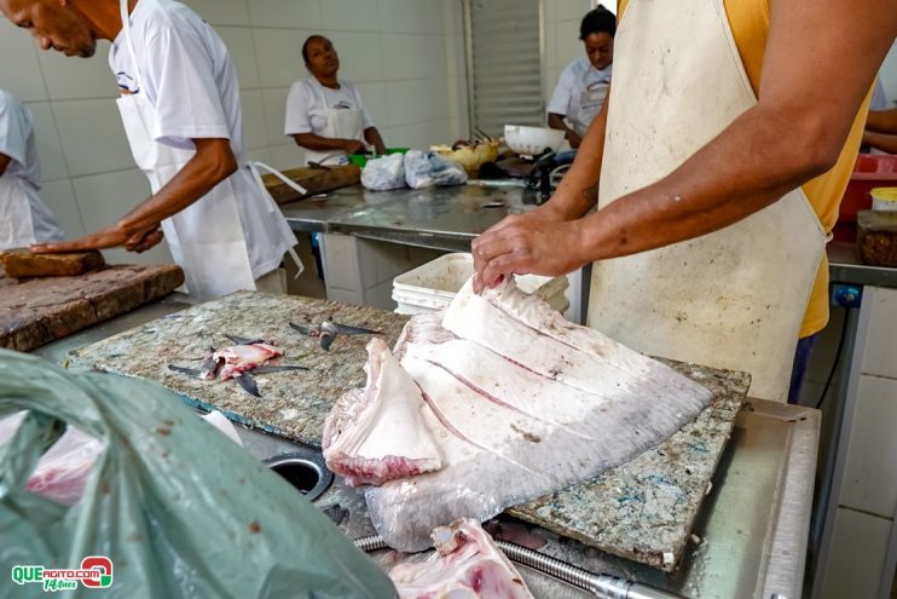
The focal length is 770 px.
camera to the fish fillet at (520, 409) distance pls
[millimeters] The camera is 926 millimeters from the fish fillet at (520, 409).
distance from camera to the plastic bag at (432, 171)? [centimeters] The camera is 257 centimeters from the plastic bag at (432, 171).
